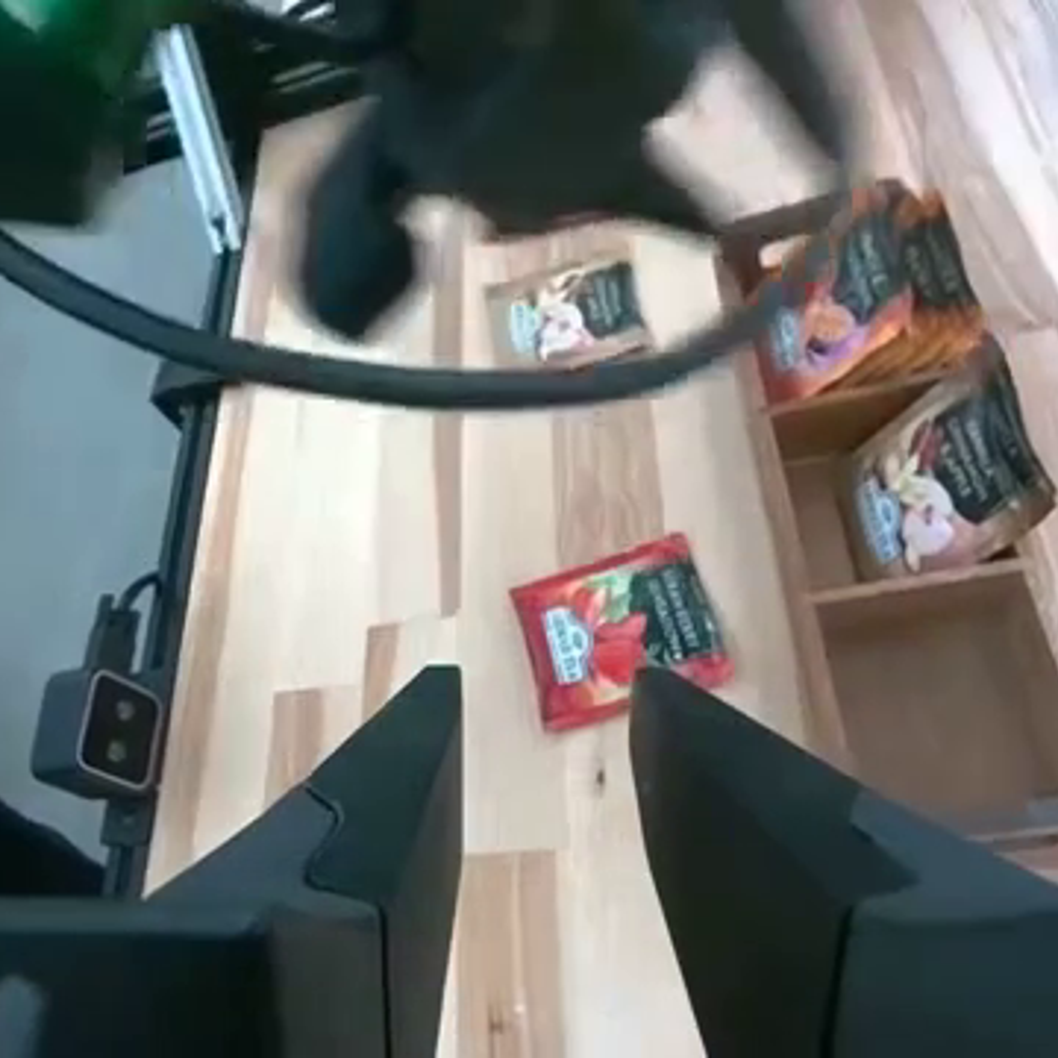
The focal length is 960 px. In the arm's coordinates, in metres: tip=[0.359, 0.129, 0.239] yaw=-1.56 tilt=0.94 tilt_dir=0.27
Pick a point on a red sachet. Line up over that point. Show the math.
Red sachet: pixel (615, 636)
Where the gripper would land: (738, 963)
Gap right in the image ≈ -0.030 m
Gap up in the image ≈ 0.120 m
Image right, in the arm's axes = (cos(yaw), sin(yaw)) = (cos(-1.56), sin(-1.56)) = (0.011, -1.000)
Image up, in the arm's axes = (-sin(yaw), cos(yaw)) = (1.000, 0.011)
Move = gap right · image right + gap up · image up = -0.030 · (0.011, -1.000) + 0.120 · (1.000, 0.011) = (0.120, 0.031) m
Goal = tip + move = (0.359, 0.129) + (0.120, 0.031) = (0.479, 0.160) m
Length of the move = √(0.120² + 0.031²) = 0.124 m
Lined up before the move (within 0.02 m)? 0.124 ≥ 0.02, so no
